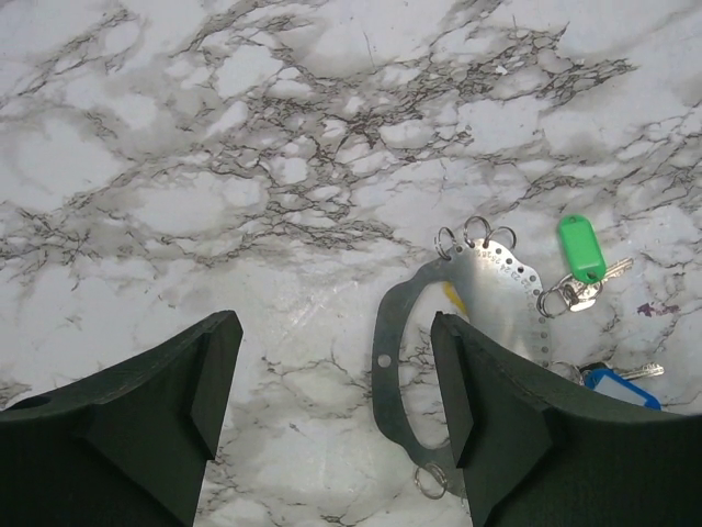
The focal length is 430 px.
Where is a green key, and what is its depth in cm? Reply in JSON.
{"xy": [584, 253], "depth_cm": 28.8}
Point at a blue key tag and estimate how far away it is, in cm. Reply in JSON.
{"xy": [603, 381], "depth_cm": 28.1}
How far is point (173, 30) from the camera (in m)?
0.369
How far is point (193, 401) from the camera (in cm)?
10.8
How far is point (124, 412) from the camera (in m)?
0.077
